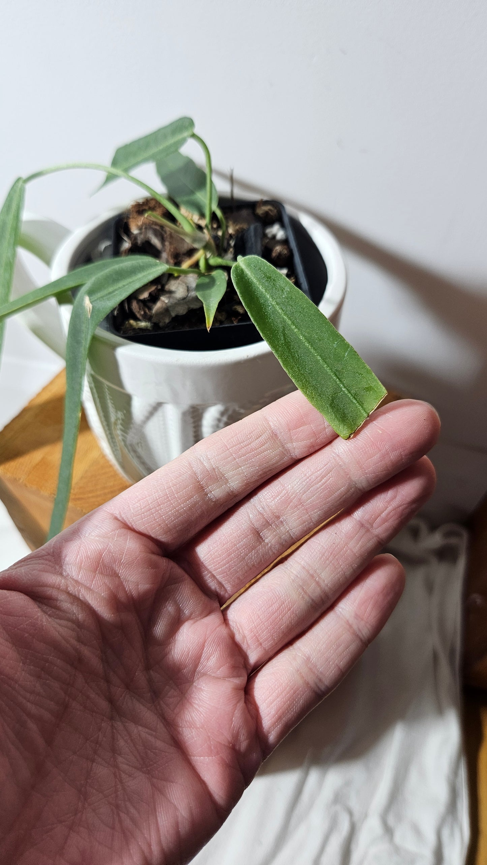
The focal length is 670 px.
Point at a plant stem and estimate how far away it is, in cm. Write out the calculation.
Pixel: (117, 175)
Edge pixels: (35, 171), (193, 228)
Size in the image = sqrt((193 - 35)^2 + (228 - 171)^2) = 168 px
Physical size ≈ 7.5 cm
Depth = focal length * physical size / size in the image = 670 * 7.5 / 168 = 29.9 cm
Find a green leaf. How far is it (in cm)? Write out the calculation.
Pixel: (79, 347)
Edge pixels: (48, 536), (118, 258)
Size in the image = sqrt((118 - 48)^2 + (536 - 258)^2) = 287 px
Physical size ≈ 11.7 cm
Depth = focal length * physical size / size in the image = 670 * 11.7 / 287 = 27.3 cm
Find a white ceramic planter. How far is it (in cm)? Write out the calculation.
Pixel: (168, 380)
Edge pixels: (28, 322), (336, 325)
Size in the image = sqrt((336 - 28)^2 + (325 - 322)^2) = 308 px
Physical size ≈ 13.6 cm
Depth = focal length * physical size / size in the image = 670 * 13.6 / 308 = 29.6 cm
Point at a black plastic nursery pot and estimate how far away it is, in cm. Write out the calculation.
Pixel: (246, 246)
Edge pixels: (116, 335), (316, 246)
Size in the image = sqrt((316 - 116)^2 + (335 - 246)^2) = 219 px
Physical size ≈ 10.3 cm
Depth = focal length * physical size / size in the image = 670 * 10.3 / 219 = 31.5 cm
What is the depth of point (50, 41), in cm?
33.1
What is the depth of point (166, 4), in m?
0.306
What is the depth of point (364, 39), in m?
0.292
